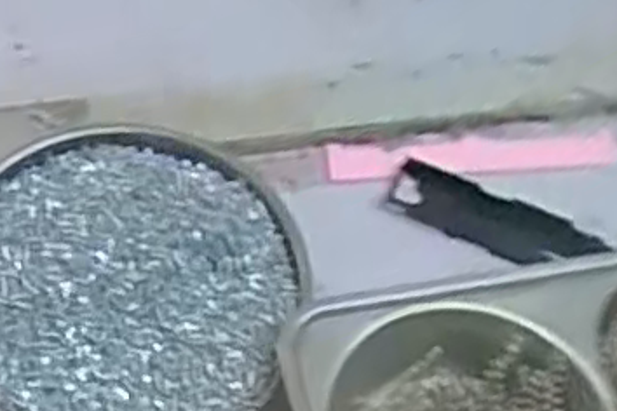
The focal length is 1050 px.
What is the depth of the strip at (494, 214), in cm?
42.6
